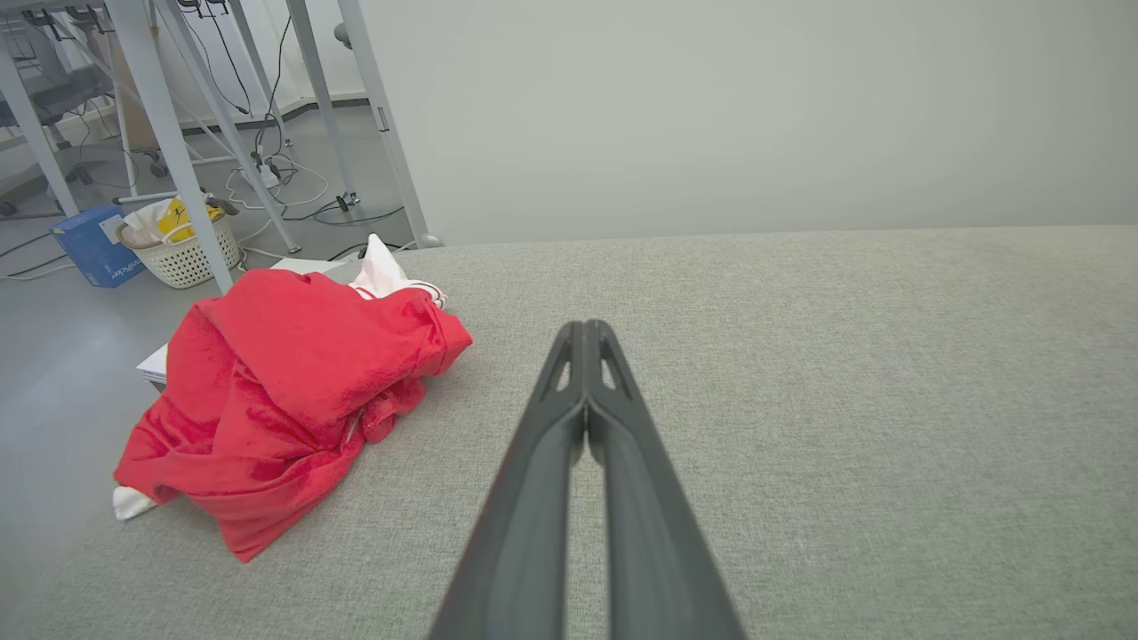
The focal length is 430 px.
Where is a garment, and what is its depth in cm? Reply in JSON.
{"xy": [284, 391], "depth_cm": 23.8}
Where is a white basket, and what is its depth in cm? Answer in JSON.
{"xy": [182, 248], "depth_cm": 113.1}
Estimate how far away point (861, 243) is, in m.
0.419
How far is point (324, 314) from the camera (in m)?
0.278
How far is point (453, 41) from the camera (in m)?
0.562
